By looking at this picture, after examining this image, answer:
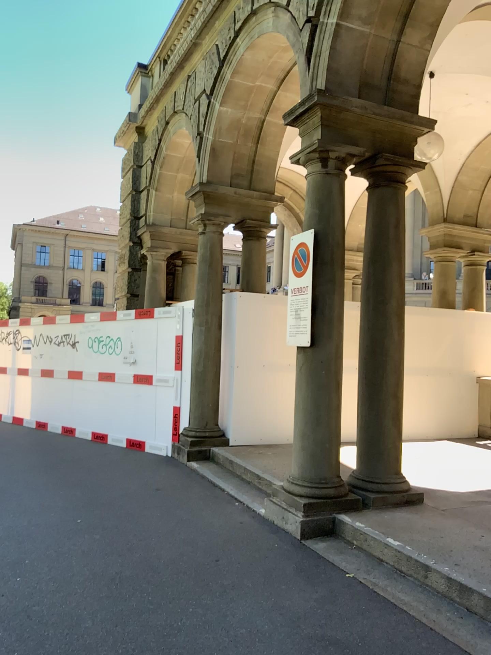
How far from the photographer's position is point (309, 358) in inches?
188

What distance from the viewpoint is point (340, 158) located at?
4.84 m

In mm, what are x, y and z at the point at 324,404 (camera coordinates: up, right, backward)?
(-679, 675, -4723)

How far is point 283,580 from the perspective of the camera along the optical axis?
142 inches

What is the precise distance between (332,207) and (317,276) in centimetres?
61

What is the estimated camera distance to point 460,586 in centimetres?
331

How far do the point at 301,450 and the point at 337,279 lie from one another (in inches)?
60.3

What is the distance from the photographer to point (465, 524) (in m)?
4.29

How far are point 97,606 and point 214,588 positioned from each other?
0.72 metres

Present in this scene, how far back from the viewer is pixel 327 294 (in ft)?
15.5

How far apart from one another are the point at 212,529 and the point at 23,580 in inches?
60.0

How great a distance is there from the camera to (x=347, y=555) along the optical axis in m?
4.03

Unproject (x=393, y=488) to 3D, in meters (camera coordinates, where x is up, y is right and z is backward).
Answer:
(-1.46, 1.32, -4.91)

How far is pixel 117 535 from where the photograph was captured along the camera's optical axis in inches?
173

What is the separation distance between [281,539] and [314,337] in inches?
65.9

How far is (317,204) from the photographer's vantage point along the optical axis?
16.1 feet

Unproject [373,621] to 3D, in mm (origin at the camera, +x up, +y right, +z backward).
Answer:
(-1675, 718, -3096)
